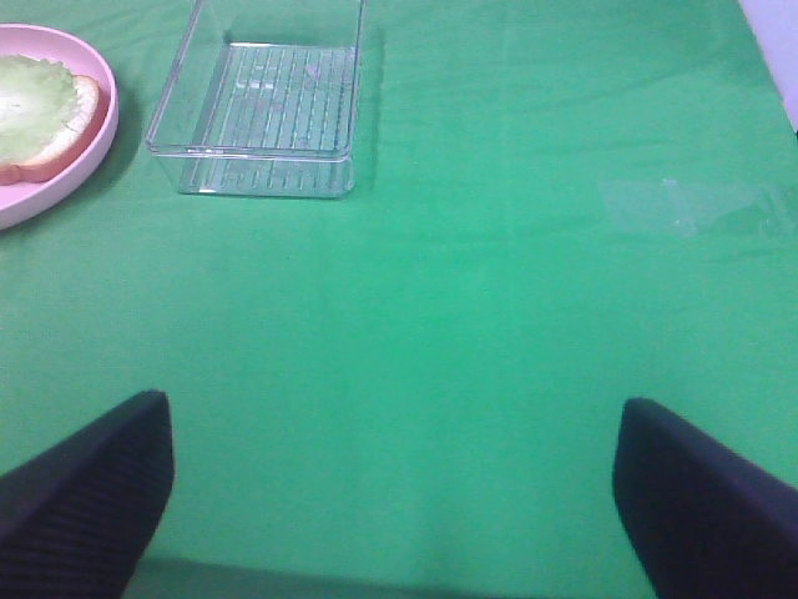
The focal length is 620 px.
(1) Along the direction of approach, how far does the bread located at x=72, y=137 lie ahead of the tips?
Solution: Approximately 0.339 m.
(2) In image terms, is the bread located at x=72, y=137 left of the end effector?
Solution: Yep.
